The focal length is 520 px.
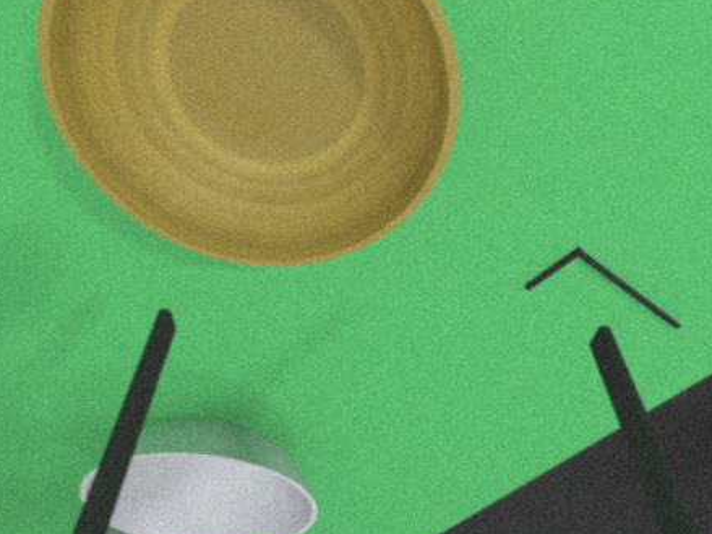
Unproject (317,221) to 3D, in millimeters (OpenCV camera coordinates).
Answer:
(-14, -17, 194)

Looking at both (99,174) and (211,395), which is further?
(211,395)

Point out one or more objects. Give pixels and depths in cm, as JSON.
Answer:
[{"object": "bowl", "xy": [252, 94], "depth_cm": 17.5}, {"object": "hex key", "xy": [604, 273], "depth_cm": 23.3}]

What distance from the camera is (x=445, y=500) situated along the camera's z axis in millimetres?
406

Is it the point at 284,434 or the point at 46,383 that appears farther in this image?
the point at 284,434

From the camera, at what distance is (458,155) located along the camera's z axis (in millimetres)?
196

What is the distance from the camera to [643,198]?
20.9cm

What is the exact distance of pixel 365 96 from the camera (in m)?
0.175

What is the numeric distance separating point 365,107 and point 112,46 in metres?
0.080

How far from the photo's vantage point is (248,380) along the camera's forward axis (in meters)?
0.296

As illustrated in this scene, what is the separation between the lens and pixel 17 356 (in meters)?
0.281

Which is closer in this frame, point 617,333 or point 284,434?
point 617,333

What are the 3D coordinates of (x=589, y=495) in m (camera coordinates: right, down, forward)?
(0.851, 0.833, 1.918)

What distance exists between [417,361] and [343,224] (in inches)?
4.73

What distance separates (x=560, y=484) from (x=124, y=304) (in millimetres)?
1954

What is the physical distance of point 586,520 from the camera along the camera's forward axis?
2.071m

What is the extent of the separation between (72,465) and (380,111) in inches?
13.42

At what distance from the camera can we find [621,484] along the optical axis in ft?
6.078
